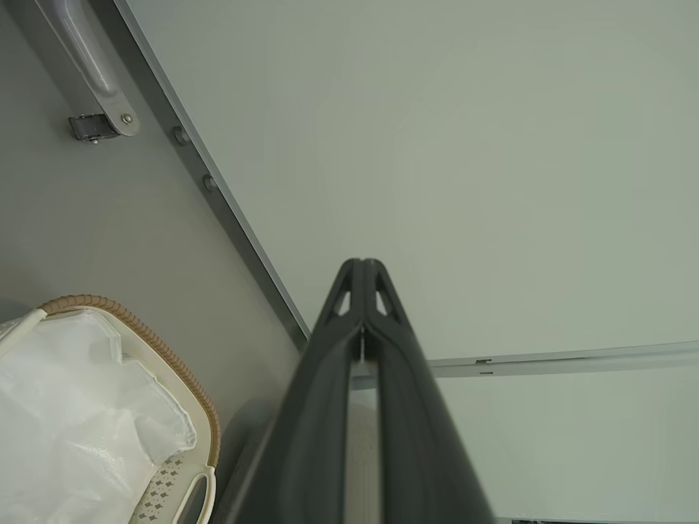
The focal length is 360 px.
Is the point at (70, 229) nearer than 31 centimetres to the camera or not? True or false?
False.

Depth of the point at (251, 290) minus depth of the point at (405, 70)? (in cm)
33.4

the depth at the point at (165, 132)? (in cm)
64.7

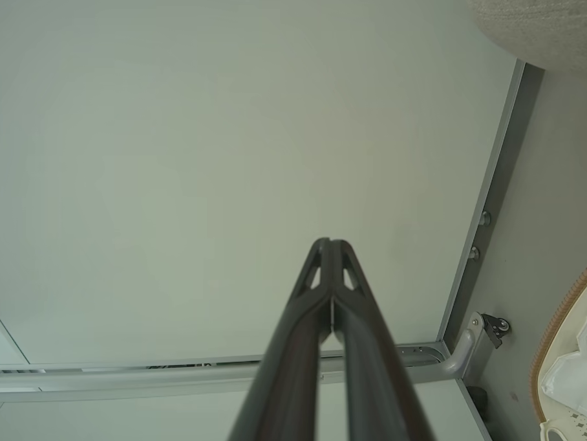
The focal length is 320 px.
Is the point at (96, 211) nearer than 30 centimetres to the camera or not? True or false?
False.

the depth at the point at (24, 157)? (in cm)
61.9

